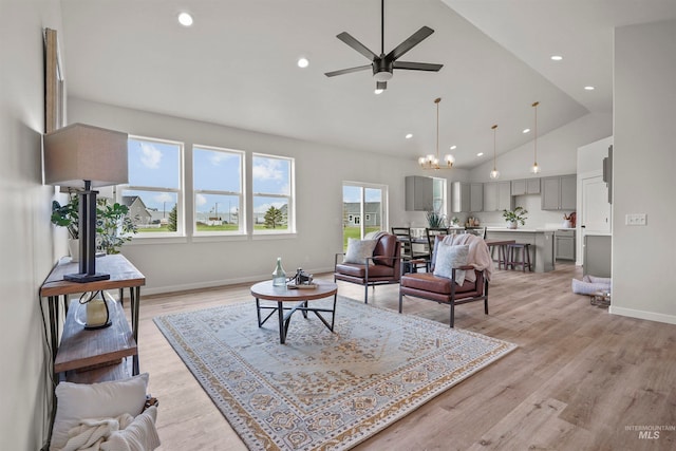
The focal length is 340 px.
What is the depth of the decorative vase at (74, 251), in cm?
225.6
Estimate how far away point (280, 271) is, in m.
3.379
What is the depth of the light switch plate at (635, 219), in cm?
377.1
